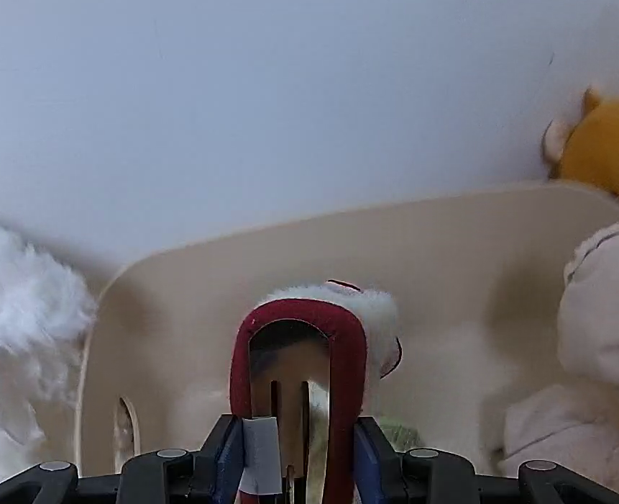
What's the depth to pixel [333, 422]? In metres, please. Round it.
0.13 m
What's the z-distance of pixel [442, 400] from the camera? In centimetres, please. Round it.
33 cm
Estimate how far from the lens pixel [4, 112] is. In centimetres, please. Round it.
25 cm
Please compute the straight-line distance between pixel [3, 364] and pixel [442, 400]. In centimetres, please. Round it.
26 cm
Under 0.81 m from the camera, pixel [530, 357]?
yes
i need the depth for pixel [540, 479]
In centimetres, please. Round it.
8 cm
